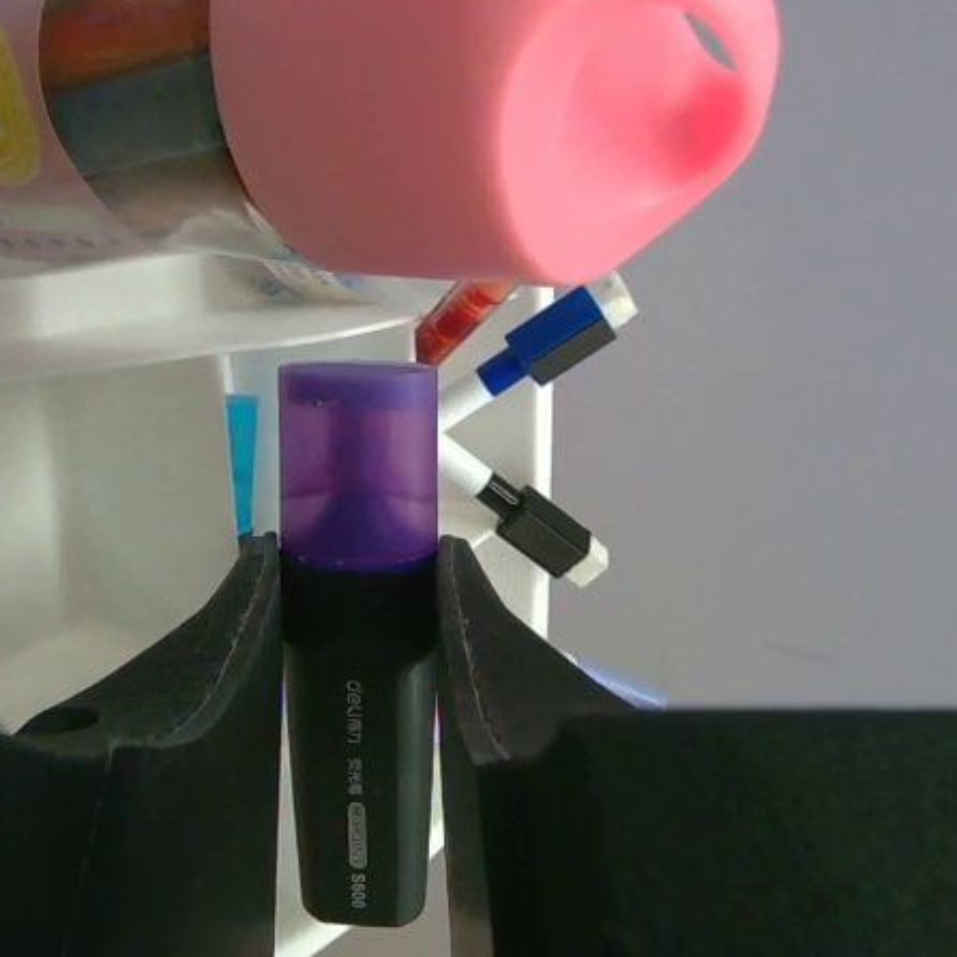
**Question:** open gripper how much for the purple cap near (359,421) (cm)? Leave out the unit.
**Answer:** 2.4

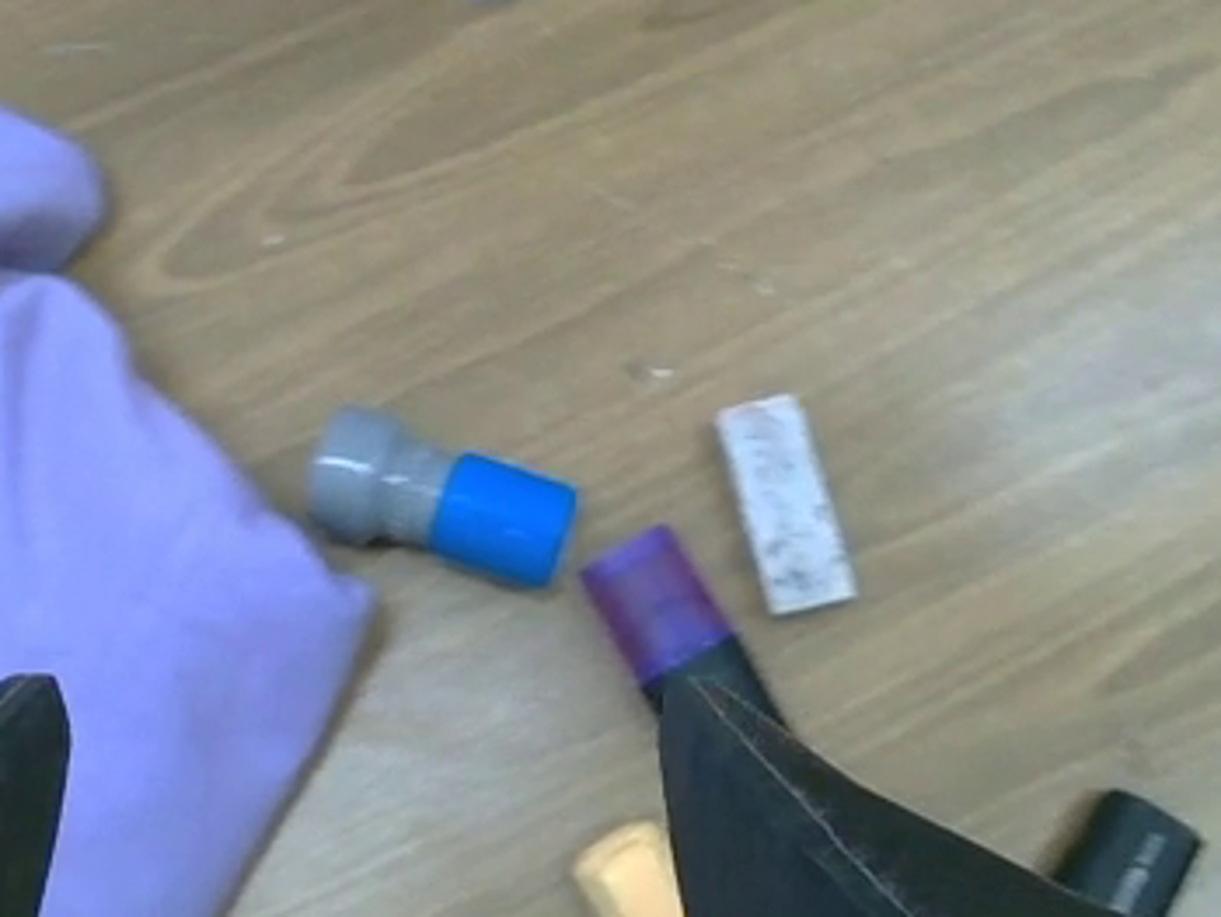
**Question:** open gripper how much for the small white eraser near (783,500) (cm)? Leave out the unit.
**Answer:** 2.1

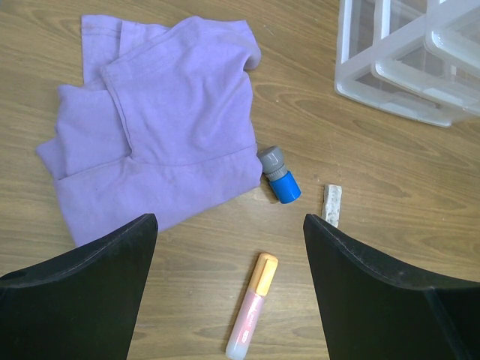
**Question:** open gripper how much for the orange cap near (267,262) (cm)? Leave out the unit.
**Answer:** 2.3

